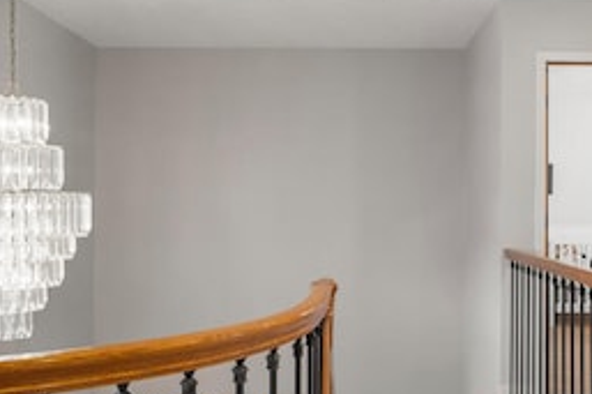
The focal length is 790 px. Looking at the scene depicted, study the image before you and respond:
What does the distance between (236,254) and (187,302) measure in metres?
0.58

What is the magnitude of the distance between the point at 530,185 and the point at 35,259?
9.35 ft

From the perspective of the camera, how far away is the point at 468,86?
638cm

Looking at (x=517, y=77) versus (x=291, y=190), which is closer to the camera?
(x=517, y=77)

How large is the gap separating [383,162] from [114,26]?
8.05 feet

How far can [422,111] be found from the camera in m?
6.85

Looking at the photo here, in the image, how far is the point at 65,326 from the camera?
6215 mm

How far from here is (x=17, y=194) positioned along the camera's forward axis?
337 centimetres

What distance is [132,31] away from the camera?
6245 mm

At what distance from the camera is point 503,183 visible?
4.77m

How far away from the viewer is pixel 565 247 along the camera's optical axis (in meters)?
9.18

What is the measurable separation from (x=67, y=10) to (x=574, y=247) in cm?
634

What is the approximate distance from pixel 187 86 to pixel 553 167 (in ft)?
16.1

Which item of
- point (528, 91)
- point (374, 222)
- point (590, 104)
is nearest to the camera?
point (528, 91)

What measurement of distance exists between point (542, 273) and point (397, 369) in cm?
326

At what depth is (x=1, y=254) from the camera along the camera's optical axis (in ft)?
10.9

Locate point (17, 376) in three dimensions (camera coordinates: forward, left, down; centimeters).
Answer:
(131, 44, 29)

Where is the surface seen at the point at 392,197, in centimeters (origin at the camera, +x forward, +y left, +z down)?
(686, -85, 0)

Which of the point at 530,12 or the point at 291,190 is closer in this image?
the point at 530,12

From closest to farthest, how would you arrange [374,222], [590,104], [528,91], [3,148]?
1. [3,148]
2. [528,91]
3. [374,222]
4. [590,104]

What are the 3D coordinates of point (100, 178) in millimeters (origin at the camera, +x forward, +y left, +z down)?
(6920, 1645, -157)

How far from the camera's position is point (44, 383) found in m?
1.31

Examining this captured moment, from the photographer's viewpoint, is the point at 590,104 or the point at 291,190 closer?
the point at 291,190
